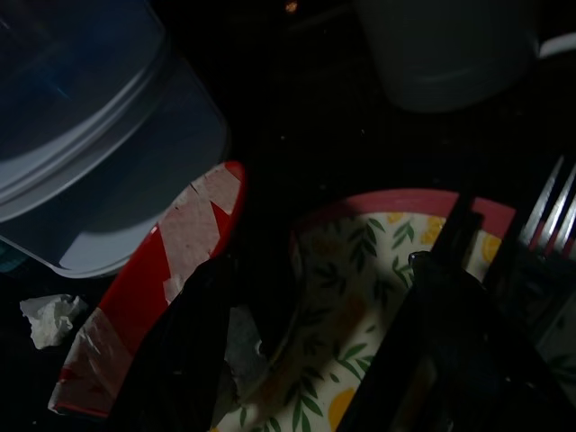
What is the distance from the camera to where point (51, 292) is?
0.362 metres

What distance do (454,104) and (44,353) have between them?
38.8cm

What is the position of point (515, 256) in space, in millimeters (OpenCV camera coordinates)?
(105, 19, 171)

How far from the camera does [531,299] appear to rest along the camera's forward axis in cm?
16.0

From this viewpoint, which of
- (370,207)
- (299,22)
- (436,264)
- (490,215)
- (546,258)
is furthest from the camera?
(299,22)

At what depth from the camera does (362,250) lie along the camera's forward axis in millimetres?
220

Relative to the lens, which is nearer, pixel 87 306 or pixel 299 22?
pixel 87 306

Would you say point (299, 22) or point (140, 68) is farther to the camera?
point (299, 22)

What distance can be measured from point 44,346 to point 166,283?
0.189 m

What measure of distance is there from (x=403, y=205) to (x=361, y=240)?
3.3 centimetres

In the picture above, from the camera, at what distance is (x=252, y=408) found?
0.621 feet

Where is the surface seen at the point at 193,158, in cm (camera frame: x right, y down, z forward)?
(-8.5, -5.0, 32.2)

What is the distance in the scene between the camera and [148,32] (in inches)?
10.89

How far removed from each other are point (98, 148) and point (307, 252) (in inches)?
6.07

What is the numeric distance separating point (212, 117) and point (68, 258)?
19.4cm

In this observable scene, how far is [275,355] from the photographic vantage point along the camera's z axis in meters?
0.195

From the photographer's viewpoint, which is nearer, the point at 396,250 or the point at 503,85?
the point at 396,250

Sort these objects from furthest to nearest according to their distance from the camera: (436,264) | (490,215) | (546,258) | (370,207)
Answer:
(370,207) > (490,215) > (546,258) > (436,264)

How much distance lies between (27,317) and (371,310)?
32.5cm

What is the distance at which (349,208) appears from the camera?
23.7 cm

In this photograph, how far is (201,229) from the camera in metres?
0.205

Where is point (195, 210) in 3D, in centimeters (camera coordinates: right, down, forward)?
(-5.5, -0.3, 21.2)

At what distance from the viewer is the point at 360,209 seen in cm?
23.2
